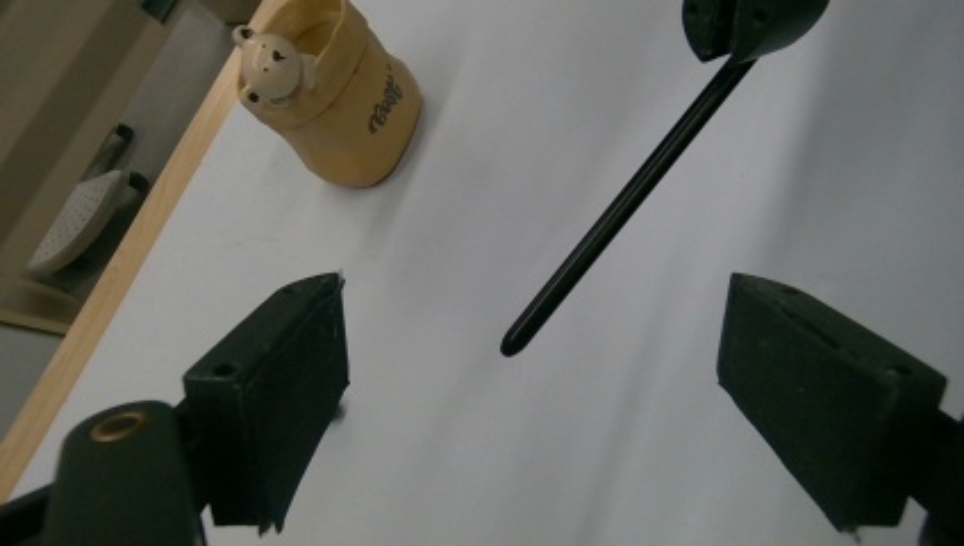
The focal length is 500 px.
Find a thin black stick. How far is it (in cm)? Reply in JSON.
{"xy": [646, 176], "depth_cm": 11.6}
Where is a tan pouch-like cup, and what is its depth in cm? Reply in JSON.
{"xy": [346, 117], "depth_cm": 25.8}
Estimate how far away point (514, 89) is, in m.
0.280
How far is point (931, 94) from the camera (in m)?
0.187
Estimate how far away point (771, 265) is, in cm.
19.0
